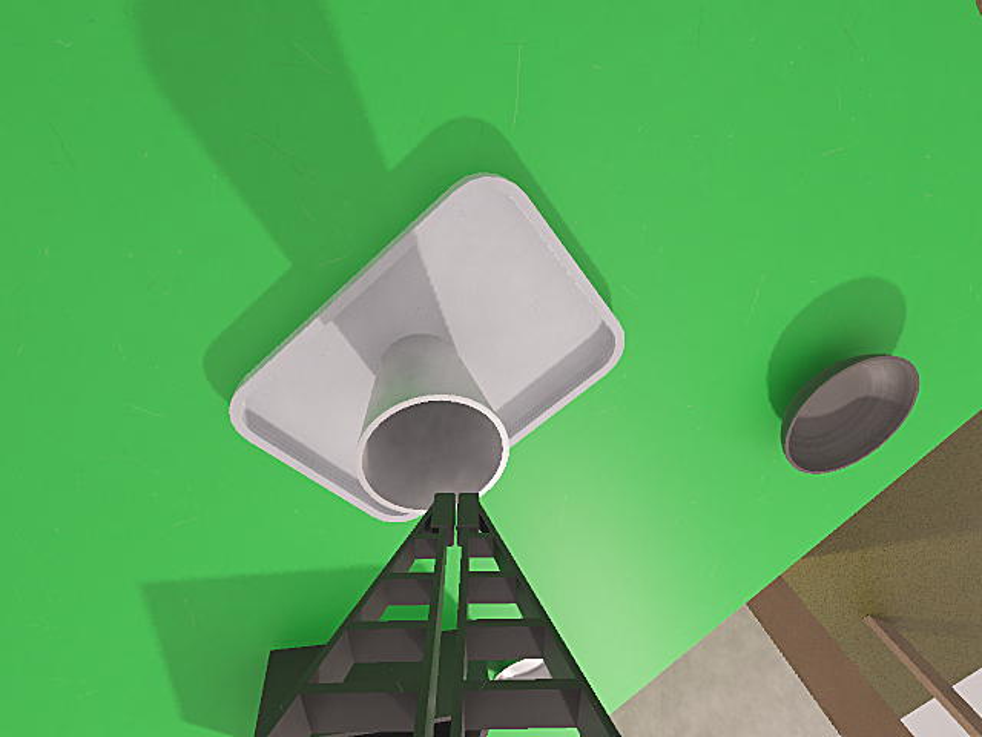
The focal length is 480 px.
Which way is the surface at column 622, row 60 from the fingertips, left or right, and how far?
78 mm right
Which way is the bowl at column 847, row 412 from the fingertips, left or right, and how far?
312 mm right
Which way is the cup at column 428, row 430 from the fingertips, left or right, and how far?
24 mm left
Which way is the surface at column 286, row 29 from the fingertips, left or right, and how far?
74 mm left
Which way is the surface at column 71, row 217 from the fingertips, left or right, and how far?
181 mm left
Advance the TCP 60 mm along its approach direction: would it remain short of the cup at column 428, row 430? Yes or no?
yes
